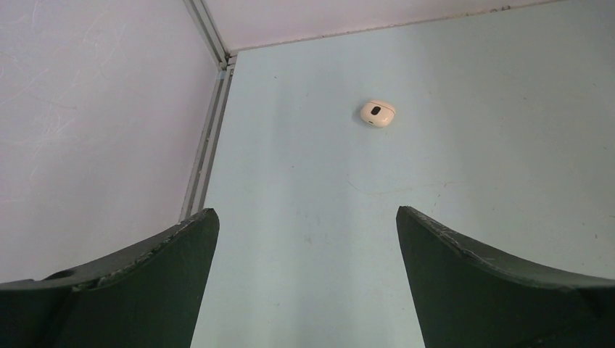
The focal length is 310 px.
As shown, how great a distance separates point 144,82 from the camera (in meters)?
0.487

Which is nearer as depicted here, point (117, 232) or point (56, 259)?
point (56, 259)

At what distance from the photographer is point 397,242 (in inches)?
16.11

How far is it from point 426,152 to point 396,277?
19.7cm

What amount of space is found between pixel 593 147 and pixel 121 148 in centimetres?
65.8

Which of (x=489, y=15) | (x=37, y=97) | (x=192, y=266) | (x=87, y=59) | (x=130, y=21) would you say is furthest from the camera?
(x=489, y=15)

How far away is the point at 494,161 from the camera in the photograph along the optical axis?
44.7 centimetres

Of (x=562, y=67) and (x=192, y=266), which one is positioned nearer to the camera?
(x=192, y=266)

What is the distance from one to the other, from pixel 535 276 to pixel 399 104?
0.503 m

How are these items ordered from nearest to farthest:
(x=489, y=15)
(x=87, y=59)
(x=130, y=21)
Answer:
(x=87, y=59)
(x=130, y=21)
(x=489, y=15)

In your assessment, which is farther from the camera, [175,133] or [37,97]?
[175,133]

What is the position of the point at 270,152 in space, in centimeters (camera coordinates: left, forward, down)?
(6.7, 53.2, -3.7)

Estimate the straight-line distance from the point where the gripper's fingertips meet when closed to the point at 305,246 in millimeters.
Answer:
291

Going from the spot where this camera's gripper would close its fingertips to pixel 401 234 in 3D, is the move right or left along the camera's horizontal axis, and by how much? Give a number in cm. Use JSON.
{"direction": "right", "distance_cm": 4.3}

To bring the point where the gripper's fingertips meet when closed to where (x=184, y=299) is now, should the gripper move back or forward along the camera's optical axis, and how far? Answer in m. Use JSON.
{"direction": "back", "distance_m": 0.038}

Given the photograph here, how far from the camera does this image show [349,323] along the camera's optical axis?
0.367 m

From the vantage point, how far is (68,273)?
75 millimetres

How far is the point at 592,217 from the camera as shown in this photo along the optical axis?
38.2 cm

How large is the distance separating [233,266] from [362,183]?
220 millimetres

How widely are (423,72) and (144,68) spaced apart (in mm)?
478

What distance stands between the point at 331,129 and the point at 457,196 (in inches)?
8.87

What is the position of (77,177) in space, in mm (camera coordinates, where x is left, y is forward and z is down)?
(272, 361, 3)

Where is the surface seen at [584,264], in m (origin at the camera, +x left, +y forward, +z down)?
(-0.315, 0.355, 0.104)

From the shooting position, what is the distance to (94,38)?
39.9 cm

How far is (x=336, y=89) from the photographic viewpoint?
58.7 centimetres

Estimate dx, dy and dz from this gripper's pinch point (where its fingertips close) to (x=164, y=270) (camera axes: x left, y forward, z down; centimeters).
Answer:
(4.4, -5.2, 1.1)

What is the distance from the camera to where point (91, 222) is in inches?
14.79
